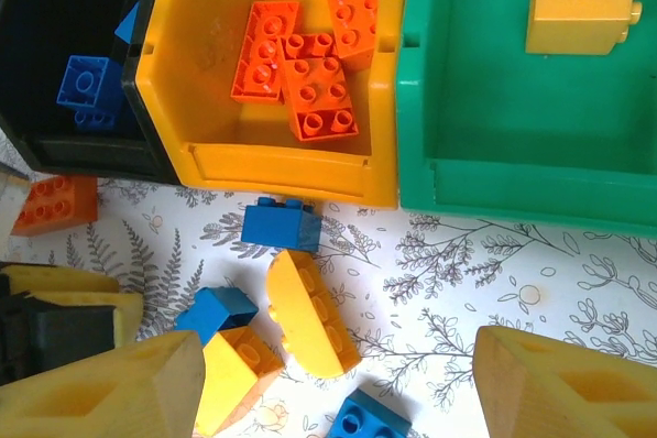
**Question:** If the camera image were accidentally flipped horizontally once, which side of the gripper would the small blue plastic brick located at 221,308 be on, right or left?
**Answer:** right

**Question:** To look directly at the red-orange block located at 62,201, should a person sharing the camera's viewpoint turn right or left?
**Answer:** left

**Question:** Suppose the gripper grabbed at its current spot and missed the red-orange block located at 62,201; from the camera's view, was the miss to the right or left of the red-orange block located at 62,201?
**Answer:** right

